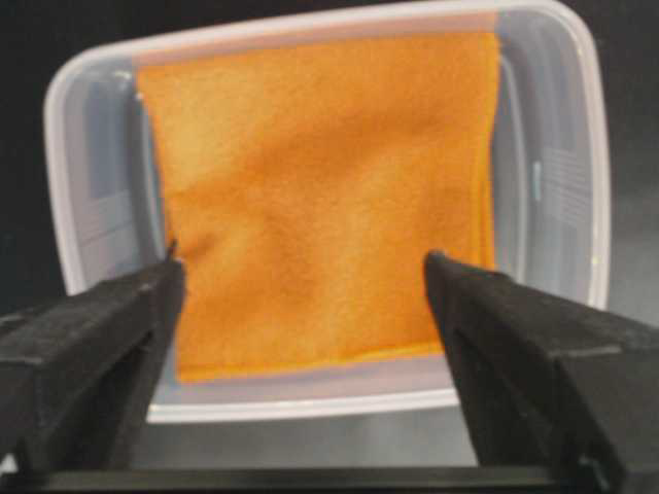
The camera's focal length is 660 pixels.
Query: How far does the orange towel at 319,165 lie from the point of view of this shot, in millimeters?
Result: 295
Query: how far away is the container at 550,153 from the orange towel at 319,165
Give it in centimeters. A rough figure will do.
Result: 10
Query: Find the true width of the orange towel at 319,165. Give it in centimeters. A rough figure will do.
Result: 15
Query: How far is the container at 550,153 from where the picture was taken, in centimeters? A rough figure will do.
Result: 28
